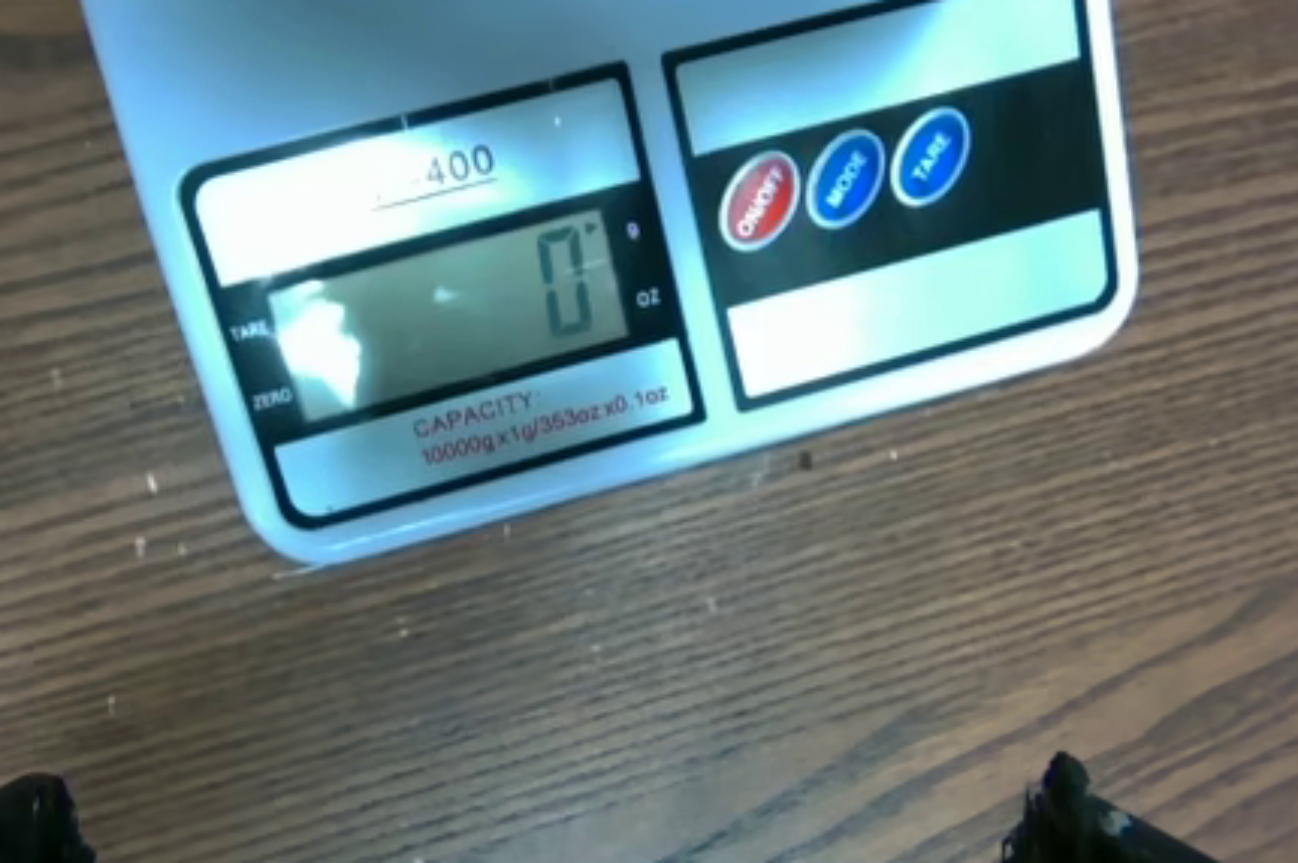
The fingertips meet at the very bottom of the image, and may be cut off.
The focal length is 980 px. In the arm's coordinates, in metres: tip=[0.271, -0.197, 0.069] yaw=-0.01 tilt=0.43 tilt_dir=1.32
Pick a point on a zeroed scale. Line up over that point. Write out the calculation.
Zeroed scale: at (898, 279)
Where the gripper would land: (514, 661)
Gap right in the picture ~ 0.060 m
Gap up in the picture ~ 0.065 m
Picture right, in the arm's axes = (cos(yaw), sin(yaw)) = (cos(-0.01), sin(-0.01)) = (1.000, -0.010)
Picture up, in the arm's axes = (-sin(yaw), cos(yaw)) = (0.010, 1.000)
Move = gap right * picture right + gap up * picture up = 0.060 * (1.000, -0.010) + 0.065 * (0.010, 1.000) = (0.061, 0.064) m
Target = tip + move = (0.271, -0.197) + (0.061, 0.064) = (0.332, -0.133) m
Length of the move = sqrt(0.061**2 + 0.064**2) = 0.088 m
Lined up to begin with (within 0.02 m)? 0.088 >= 0.02, so no
